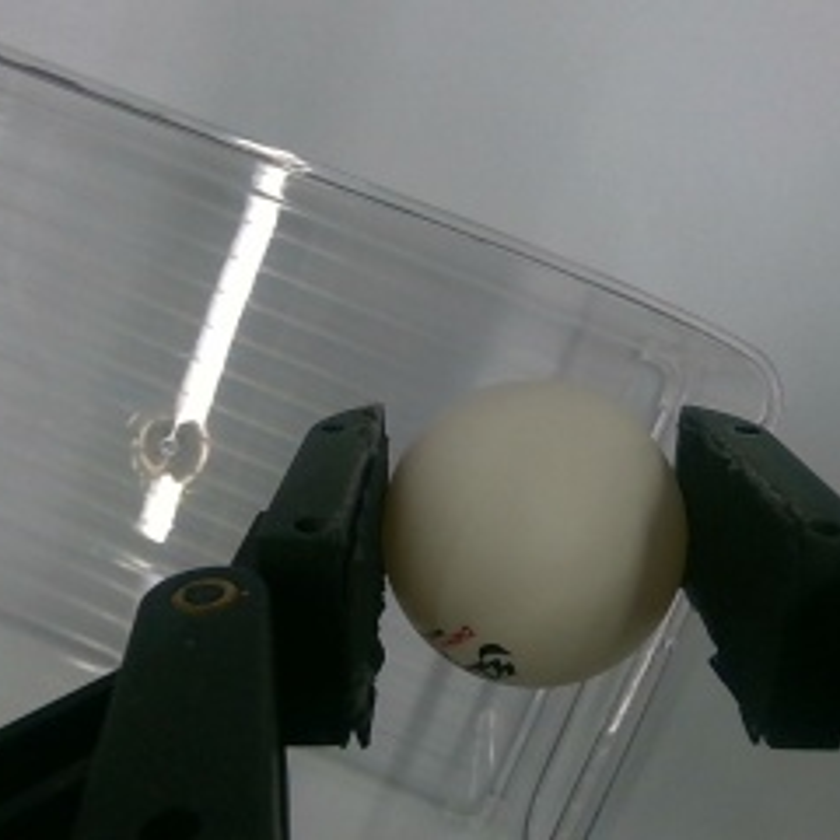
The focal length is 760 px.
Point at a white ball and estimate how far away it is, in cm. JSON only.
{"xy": [512, 572], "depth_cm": 8.2}
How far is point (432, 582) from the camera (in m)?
0.086
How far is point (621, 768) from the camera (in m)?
0.223
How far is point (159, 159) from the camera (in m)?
0.211
